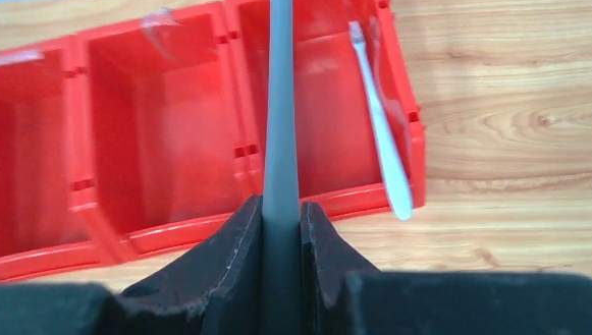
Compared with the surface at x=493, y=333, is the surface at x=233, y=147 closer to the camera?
nope
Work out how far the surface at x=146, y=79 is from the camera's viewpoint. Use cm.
approximately 40.8 centimeters
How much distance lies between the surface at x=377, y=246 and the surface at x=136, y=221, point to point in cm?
approximately 19.8 centimeters
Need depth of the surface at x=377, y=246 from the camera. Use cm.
approximately 35.7 centimeters
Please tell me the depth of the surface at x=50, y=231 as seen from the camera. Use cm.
approximately 38.9 centimeters
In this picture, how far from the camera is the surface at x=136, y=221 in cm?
approximately 36.0 centimeters
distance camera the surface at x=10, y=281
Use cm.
approximately 35.8 centimeters
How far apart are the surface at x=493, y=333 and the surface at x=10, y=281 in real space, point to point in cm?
approximately 41.7 centimeters
